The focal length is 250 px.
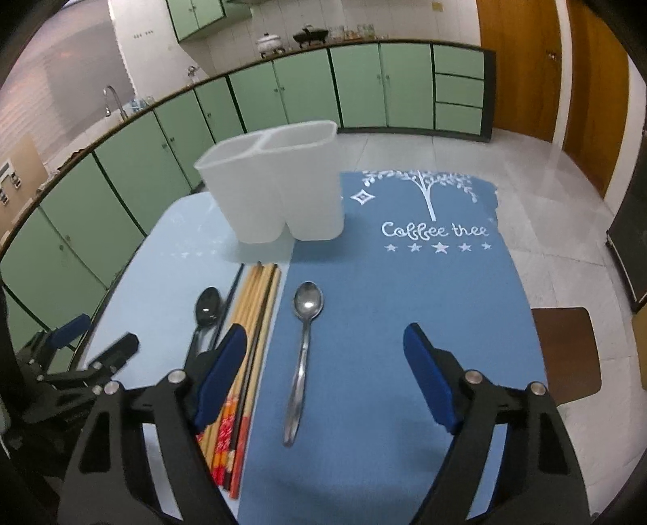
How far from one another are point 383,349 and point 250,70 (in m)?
2.24

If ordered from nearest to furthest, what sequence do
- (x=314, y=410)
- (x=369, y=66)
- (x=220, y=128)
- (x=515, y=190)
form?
1. (x=314, y=410)
2. (x=515, y=190)
3. (x=369, y=66)
4. (x=220, y=128)

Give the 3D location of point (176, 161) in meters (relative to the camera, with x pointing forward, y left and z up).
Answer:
(1.370, 1.020, 0.707)

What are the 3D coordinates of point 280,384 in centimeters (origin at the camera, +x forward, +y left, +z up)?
(19.0, 3.8, -10.1)

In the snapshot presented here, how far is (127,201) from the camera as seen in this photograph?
1.11 metres

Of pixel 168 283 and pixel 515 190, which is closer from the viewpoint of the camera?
pixel 168 283

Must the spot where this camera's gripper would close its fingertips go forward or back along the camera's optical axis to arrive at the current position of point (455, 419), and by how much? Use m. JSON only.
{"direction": "back", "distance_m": 0.074}

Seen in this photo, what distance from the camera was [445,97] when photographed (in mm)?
1321

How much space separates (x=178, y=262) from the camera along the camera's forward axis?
1.045 ft

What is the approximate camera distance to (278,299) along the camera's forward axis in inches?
9.76

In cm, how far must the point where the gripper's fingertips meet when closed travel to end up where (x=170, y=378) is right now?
8.3

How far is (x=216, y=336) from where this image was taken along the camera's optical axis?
0.23 meters

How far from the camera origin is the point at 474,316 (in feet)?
0.64

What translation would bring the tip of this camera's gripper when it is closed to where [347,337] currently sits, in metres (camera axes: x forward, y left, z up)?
(0.080, -0.019, -0.027)

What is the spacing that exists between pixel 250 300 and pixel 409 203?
23.1 centimetres

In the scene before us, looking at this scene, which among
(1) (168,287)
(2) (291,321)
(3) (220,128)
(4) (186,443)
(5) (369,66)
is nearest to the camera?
(4) (186,443)

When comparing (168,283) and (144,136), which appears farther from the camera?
(144,136)

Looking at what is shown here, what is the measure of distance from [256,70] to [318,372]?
7.270 ft

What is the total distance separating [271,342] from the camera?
8.57 inches

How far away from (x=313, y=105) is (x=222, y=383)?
2090mm

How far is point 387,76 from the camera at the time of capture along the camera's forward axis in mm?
1348

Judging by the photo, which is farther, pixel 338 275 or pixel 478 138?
pixel 478 138

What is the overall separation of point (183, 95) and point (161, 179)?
2.213 ft

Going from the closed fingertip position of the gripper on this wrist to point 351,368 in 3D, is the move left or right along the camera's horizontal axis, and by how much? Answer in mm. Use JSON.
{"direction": "right", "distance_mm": 20}

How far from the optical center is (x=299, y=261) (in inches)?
10.95

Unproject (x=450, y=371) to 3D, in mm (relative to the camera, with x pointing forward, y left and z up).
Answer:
(74, -45, -38)

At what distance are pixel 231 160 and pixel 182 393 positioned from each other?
0.21 metres
